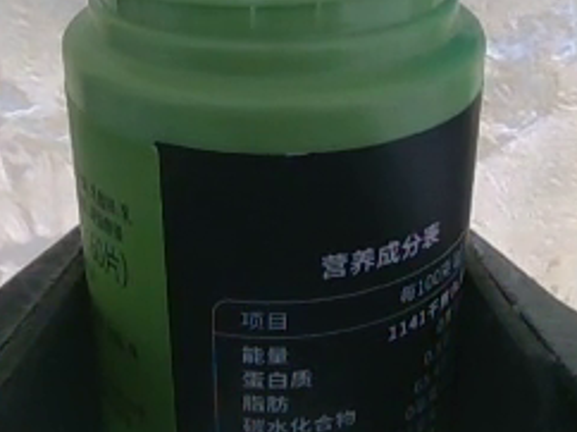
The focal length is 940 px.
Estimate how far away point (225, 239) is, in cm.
9.8
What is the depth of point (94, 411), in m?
0.124
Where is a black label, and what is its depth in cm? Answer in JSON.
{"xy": [313, 263], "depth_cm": 9.9}
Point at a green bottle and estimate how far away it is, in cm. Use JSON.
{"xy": [277, 77], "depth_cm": 9.3}
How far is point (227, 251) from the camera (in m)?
0.098
